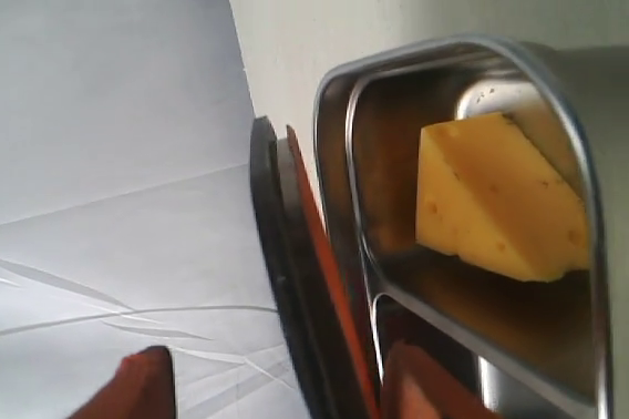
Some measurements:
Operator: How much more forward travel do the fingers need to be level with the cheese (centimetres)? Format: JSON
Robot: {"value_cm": 6.6}
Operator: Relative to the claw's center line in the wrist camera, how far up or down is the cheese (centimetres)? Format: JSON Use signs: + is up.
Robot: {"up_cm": 2.1}
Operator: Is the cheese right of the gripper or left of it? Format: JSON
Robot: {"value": "right"}
